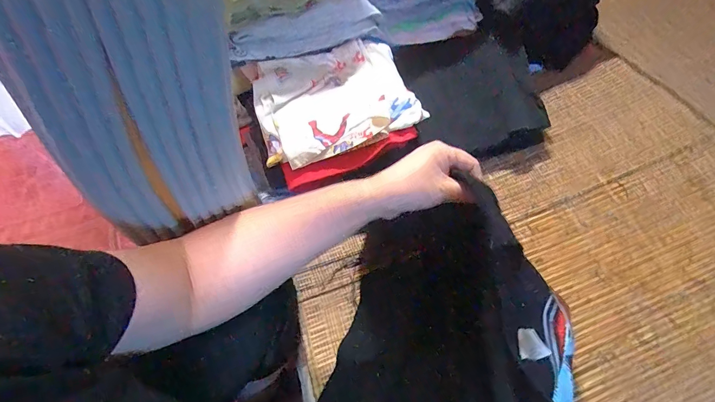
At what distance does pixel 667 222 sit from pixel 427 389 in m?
0.46

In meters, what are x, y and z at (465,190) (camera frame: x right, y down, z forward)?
(0.108, -0.010, 0.377)

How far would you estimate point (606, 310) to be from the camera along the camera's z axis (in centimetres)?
51.8

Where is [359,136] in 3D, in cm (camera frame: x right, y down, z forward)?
(0.3, -8.8, 50.7)

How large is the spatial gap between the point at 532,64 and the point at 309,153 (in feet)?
1.49

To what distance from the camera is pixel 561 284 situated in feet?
1.77

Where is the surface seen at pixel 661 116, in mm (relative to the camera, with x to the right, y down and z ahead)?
(536, -149, 662)

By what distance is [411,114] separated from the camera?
516 mm

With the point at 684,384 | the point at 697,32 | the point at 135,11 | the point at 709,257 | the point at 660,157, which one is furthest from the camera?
the point at 697,32

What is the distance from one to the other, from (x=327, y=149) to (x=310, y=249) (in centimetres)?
17.4

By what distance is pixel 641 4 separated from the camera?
2.860ft

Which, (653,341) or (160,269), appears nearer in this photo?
(160,269)

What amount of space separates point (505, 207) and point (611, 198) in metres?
0.17

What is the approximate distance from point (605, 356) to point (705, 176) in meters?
0.35

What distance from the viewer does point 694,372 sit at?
47.9 cm

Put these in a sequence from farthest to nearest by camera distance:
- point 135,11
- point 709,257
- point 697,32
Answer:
point 697,32
point 709,257
point 135,11

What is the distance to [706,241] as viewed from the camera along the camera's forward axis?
553 mm

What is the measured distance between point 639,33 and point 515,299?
755 mm

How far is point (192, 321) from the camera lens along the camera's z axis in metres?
0.34

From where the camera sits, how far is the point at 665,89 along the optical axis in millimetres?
685

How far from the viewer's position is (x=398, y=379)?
0.44m

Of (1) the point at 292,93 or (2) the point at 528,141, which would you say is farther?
(2) the point at 528,141
